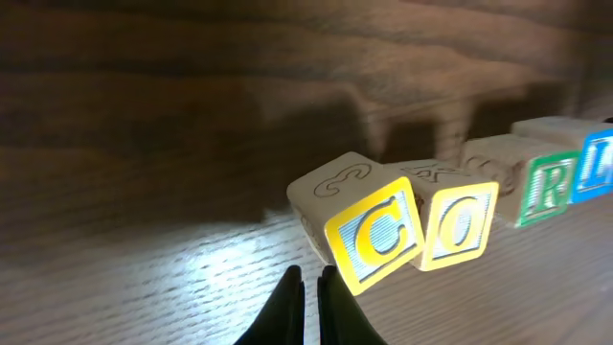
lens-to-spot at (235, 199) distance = 103 mm
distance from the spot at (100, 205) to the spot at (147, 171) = 16 mm
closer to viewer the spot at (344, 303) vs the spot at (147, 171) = The spot at (344, 303)
